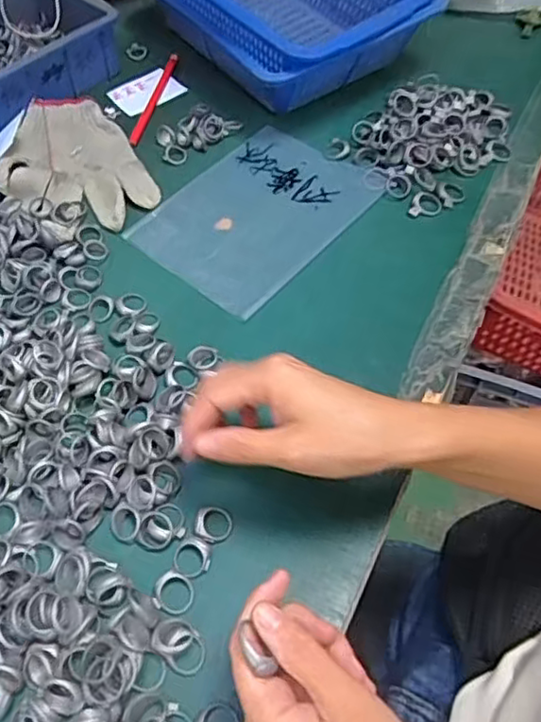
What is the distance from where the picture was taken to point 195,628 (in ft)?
1.23

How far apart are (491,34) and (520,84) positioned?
12.1cm

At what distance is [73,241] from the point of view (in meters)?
0.54

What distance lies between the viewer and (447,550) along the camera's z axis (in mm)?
583

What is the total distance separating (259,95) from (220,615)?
50.0 centimetres

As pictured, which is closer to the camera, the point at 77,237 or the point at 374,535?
the point at 374,535

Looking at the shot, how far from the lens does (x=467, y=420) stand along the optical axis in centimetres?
35.6

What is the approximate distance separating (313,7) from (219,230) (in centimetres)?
35.3

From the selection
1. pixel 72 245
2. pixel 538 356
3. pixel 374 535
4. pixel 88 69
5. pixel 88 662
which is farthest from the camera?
pixel 538 356

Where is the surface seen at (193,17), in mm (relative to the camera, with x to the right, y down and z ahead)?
(-82, -367, 631)

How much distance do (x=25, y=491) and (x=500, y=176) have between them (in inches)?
18.95

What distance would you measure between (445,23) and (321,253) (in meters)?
0.39

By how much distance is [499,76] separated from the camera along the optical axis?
0.66m

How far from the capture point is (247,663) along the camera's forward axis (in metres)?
0.30

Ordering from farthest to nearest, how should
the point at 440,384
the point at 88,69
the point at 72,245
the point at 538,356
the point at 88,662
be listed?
the point at 538,356, the point at 88,69, the point at 72,245, the point at 440,384, the point at 88,662

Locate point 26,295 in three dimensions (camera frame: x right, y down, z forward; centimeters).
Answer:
(-20.0, -5.4, 49.7)

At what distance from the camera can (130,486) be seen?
41.5 centimetres

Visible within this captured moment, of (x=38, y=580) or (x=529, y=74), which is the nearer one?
(x=38, y=580)

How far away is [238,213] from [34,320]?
0.20m

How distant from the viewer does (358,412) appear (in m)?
0.34

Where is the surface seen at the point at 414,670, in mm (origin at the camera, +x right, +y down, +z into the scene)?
(102, 222, 502)

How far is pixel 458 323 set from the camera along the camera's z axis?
1.625 feet

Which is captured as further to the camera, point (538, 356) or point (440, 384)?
point (538, 356)
